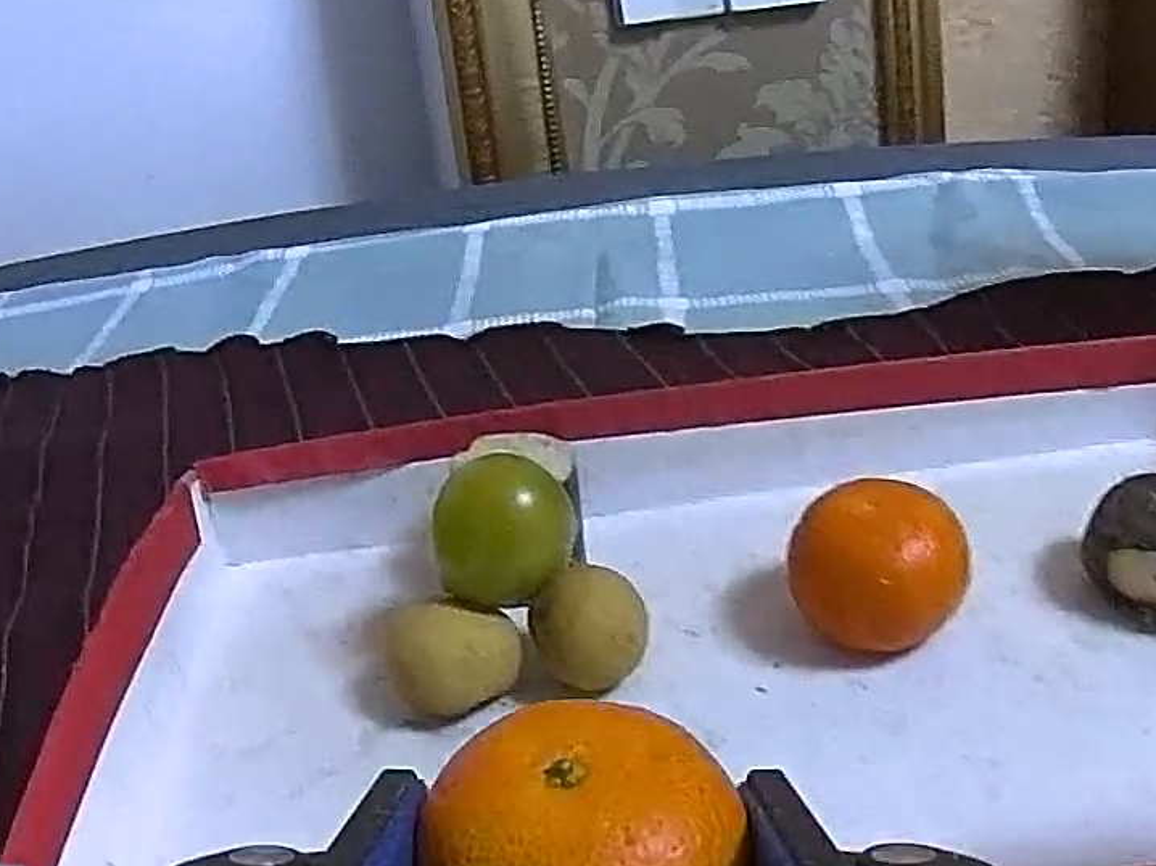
> The spot occupied by the orange seen at <578, 850> is where the green tomato seen at <498, 517> needs to end up; what move in the camera's left/right, up/down and forward/back directions gets it there? Report lengths in inches.
right: 0.7 inches, down: 1.4 inches, back: 5.4 inches
> Would you say the green tomato seen at <498, 517> is narrower than 0.7 inches? Write 1 for yes and 0 for no.
0
